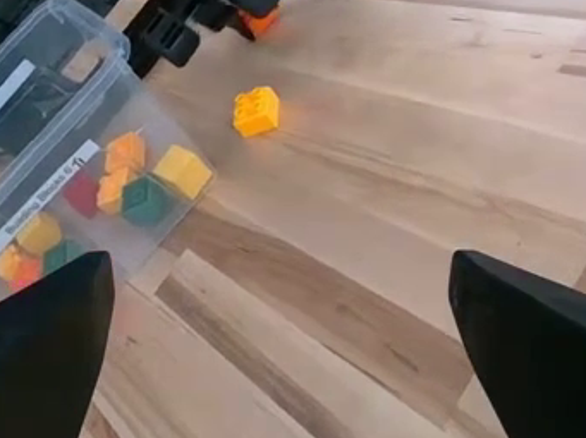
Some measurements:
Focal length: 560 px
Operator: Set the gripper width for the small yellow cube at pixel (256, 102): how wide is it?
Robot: 3.7 cm
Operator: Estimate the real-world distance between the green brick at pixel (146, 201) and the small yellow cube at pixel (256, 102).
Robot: 12.2 cm
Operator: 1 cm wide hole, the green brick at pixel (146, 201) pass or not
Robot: nope
